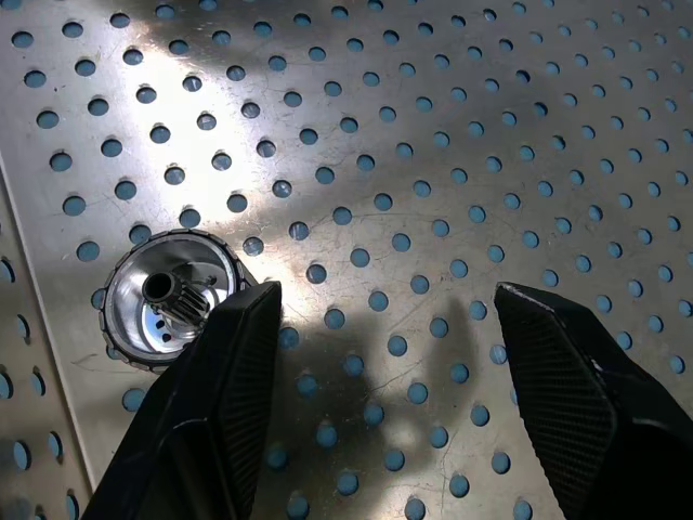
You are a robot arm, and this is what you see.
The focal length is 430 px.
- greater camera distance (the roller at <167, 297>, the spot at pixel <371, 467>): the spot at pixel <371, 467>
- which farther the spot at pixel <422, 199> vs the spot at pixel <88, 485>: the spot at pixel <422, 199>
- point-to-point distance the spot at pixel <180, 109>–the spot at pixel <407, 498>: 0.137m
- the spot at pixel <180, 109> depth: 0.137m
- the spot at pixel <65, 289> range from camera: 0.116m
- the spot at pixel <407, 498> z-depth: 0.120m
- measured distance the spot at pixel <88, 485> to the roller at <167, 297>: 0.055m
